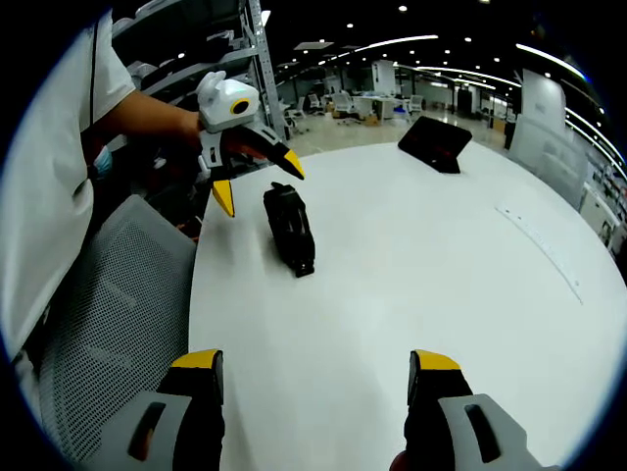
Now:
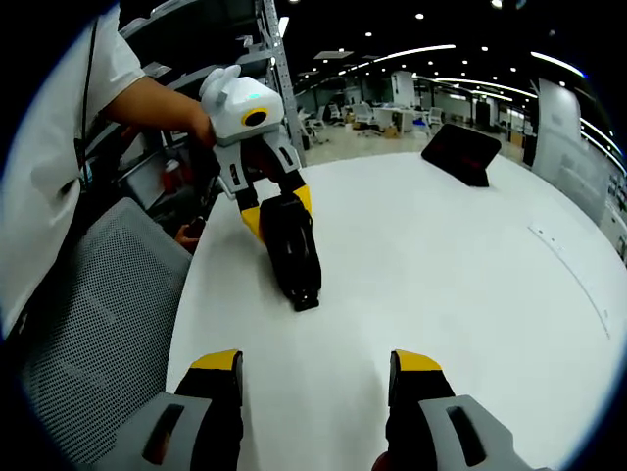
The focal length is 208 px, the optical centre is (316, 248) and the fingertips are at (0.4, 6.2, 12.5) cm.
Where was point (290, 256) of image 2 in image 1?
[290, 233]
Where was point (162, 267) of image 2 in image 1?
[172, 254]
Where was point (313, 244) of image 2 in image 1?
[307, 225]
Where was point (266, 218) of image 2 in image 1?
[271, 205]
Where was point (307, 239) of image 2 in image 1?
[303, 220]
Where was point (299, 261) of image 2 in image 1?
[298, 238]
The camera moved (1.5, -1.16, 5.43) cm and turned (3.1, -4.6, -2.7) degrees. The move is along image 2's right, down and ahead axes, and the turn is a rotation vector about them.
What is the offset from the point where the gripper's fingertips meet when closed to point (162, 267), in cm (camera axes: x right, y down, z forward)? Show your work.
Match in image 1: (172, 254)
Lens distortion: too large to triangulate
Depth ≈ 24.3 cm
Right of the camera ≈ -22.7 cm
Down from the camera ≈ 2.7 cm
From the fingertips = (right, down, depth) - fingertips = (-22.7, 2.7, 24.3) - (0.4, 6.2, 12.5) = (-23.1, -3.5, 11.8) cm
Would the fingertips close on that exact spot? no
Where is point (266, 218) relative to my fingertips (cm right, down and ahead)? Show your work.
Match in image 1: (271, 205)
Lens distortion: small
Corrected for the turn = (271, 205) rotated by (-3.1, 4.6, 2.7) degrees = (290, 215)
Disparity in x = 290 - 266 = 24 px
Pixels from centre = 290 - 316 = -26 px
Depth = (focal length × move right - pixels from centre × move ahead) / disparity = (208 × 1.5 - (-26) × 5.43) / 24 = (312 - (-141.18)) / 24 = 453.18 / 24 = 18.9 cm
Right of the camera = (x - centre x) × depth / focal length = (266 - 316) × 18.9 / 208 = -4.5 cm
Down from the camera = (y - centre y) × depth / focal length = (218 - 248) × 18.9 / 208 = -2.7 cm
From the fingertips = (right, down, depth) - fingertips = (-4.5, -2.7, 18.9) - (0.4, 6.2, 12.5) = (-4.9, -8.9, 6.4) cm
Would the fingertips close on that exact spot? no
